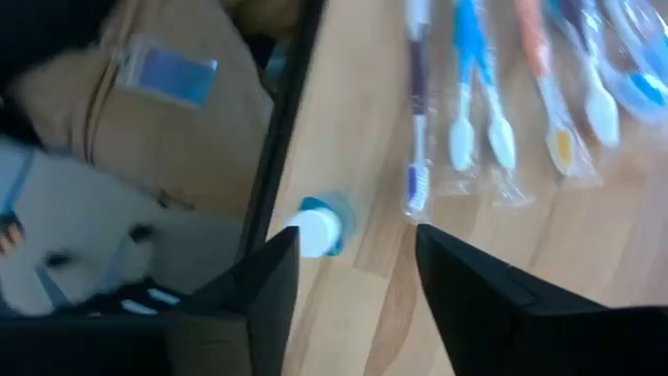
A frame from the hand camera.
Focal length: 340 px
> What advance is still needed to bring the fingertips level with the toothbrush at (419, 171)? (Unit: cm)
11.5 cm
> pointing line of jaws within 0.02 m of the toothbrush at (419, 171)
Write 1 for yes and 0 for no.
0
